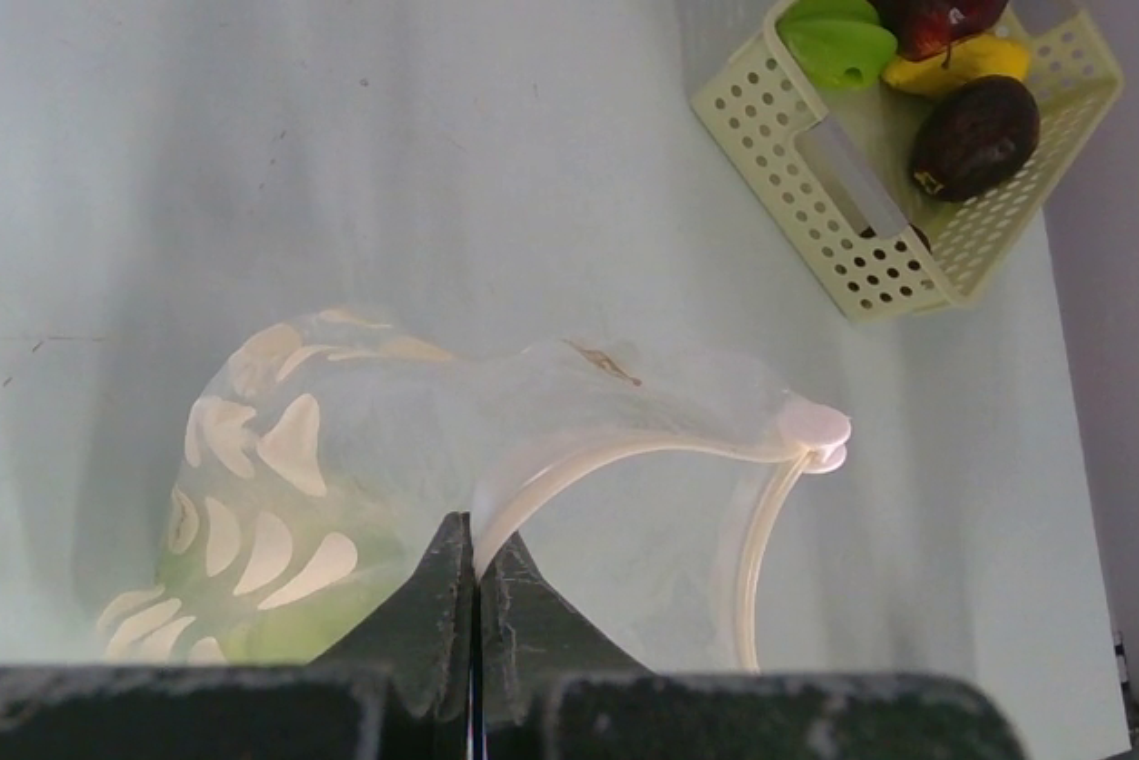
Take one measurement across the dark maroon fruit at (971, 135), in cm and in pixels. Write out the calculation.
Real span ≈ 7.0 cm
Opposite edges: (947, 98), (1002, 181)
Span in the image = √((1002 - 947)² + (181 - 98)²) = 100 px
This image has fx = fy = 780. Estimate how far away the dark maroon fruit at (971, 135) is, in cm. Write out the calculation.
Depth = focal length × real span / span in the image = 780 × 7.0 / 100 = 54.6 cm
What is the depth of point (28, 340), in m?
0.34
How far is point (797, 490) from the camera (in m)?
0.50
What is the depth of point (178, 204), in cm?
37.0
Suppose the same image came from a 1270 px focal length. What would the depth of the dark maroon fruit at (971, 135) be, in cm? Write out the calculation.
Depth = focal length × real span / span in the image = 1270 × 7.0 / 100 = 88.9 cm
